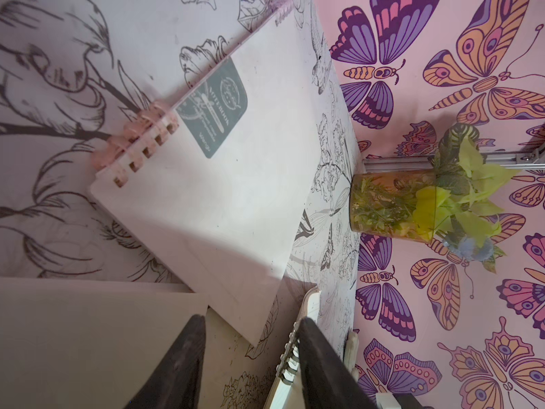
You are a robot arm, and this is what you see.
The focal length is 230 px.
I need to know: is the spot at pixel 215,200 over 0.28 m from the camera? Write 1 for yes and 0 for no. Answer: 0
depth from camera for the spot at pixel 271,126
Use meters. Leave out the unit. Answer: 0.208
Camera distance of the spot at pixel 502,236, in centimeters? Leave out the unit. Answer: 64.5
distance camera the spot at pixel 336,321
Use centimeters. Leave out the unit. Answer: 50.7
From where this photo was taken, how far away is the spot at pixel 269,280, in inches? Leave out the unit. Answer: 8.5
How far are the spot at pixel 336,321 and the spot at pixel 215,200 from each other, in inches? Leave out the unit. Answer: 18.3
